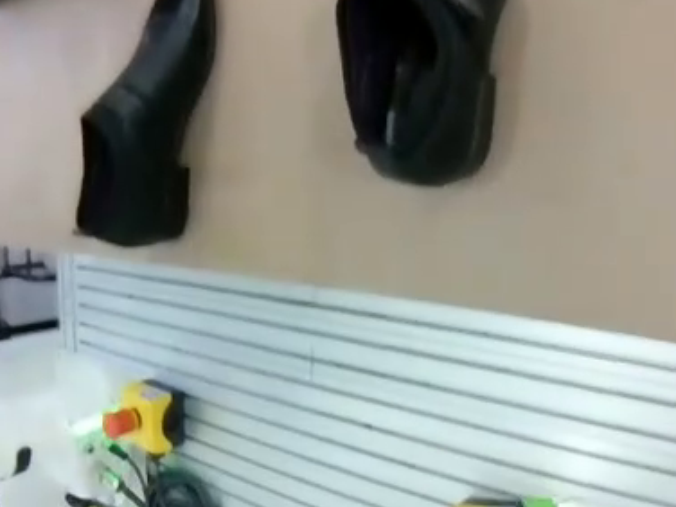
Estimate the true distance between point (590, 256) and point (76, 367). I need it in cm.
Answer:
approximately 82.2 centimetres
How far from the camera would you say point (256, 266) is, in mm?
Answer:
approximately 558 millimetres
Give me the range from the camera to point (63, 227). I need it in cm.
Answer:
approximately 73.4 centimetres
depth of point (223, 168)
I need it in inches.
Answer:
approximately 22.4 inches
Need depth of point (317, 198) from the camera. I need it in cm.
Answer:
approximately 51.4 centimetres
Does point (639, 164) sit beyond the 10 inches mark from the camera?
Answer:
yes
